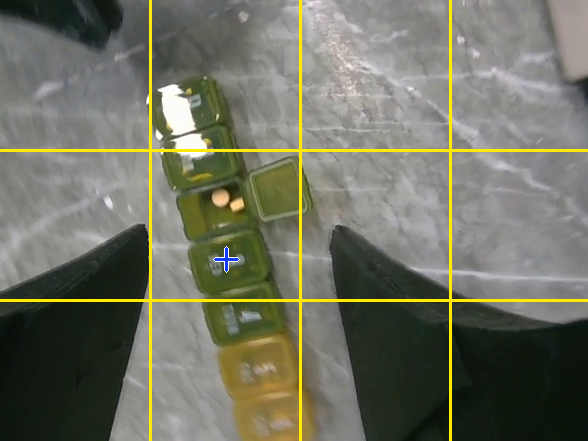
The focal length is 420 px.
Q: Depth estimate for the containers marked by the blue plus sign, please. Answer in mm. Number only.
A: 226
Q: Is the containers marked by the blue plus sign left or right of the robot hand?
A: left
